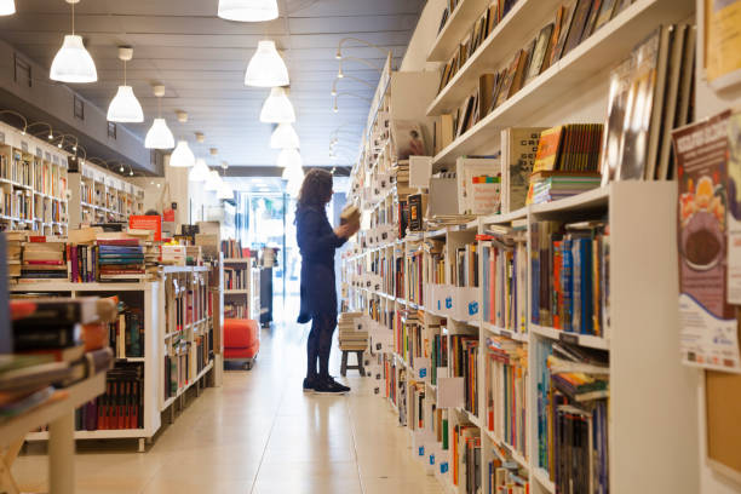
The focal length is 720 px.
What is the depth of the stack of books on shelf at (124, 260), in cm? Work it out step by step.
Edges: (97, 260), (145, 260)
Physical size ≈ 28.2 cm
Size in the image = 145 - 97 = 48 px
Depth = focal length * physical size / size in the image = 720 * 28.2 / 48 = 423.0 cm
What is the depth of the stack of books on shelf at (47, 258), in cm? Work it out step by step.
Edges: (21, 258), (66, 258)
Physical size ≈ 26.7 cm
Size in the image = 66 - 21 = 45 px
Depth = focal length * physical size / size in the image = 720 * 26.7 / 45 = 427.2 cm
